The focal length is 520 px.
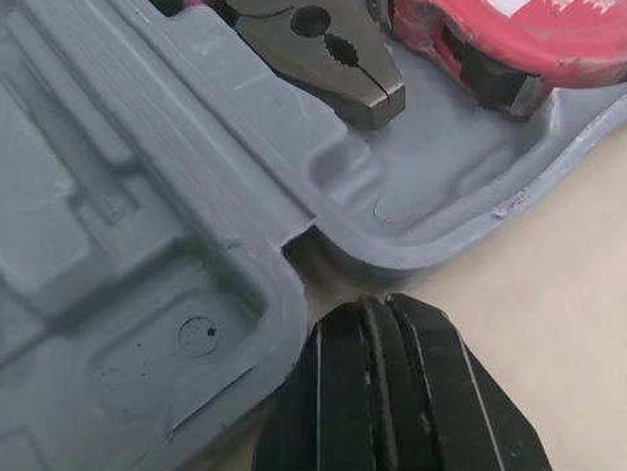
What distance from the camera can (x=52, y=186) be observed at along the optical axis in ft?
0.336

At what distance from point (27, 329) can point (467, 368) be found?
7.4 cm

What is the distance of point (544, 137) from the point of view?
0.099 metres

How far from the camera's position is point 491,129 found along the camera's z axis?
108mm

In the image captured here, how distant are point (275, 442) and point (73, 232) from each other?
0.194 ft

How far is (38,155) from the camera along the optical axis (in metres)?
0.106

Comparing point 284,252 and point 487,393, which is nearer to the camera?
point 487,393

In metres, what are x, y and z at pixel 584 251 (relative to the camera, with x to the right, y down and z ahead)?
(0.054, 0.003, 0.101)

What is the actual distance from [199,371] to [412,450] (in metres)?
0.039

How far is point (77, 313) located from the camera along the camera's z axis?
0.308 ft

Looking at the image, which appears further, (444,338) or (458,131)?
(458,131)

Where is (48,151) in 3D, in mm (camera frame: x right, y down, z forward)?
(-52, -17, 106)

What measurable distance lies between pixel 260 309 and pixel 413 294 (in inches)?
1.21

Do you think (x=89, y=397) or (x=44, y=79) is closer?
(x=89, y=397)

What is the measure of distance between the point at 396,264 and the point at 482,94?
4.8 centimetres

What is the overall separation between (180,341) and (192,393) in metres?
0.014

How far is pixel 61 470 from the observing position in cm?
7.7

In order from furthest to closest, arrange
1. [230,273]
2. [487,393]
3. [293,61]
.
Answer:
[293,61], [230,273], [487,393]

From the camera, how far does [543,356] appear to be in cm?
9.2

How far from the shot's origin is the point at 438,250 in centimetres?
8.9

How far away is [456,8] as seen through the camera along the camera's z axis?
0.363ft

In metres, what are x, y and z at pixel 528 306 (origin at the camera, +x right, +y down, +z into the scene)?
(0.041, 0.014, 0.097)

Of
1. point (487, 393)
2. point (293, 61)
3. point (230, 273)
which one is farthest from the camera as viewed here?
point (293, 61)
